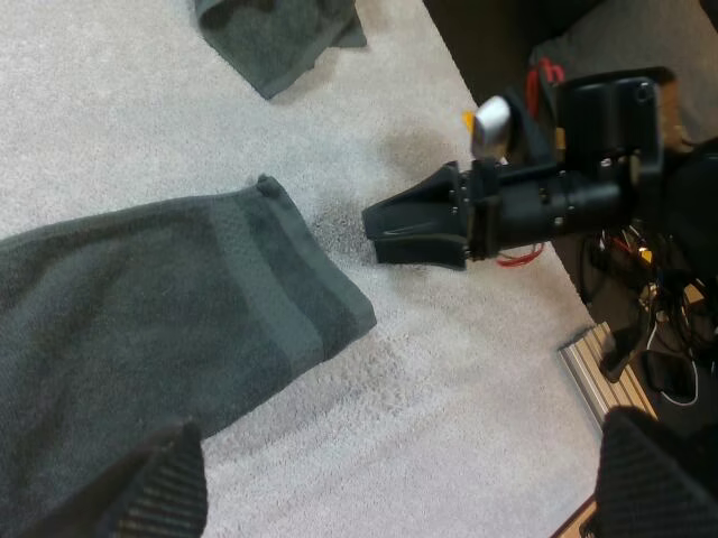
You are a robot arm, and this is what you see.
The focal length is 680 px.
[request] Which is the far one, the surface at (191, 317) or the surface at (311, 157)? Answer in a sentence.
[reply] The surface at (311, 157) is deeper.
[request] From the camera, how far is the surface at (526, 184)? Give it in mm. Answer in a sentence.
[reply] The surface at (526, 184) sits about 466 millimeters away.
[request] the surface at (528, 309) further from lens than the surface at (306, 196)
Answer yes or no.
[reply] Yes
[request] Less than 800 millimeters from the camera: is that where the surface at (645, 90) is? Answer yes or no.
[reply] Yes
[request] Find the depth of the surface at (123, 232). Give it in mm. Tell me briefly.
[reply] 443 millimeters or so.
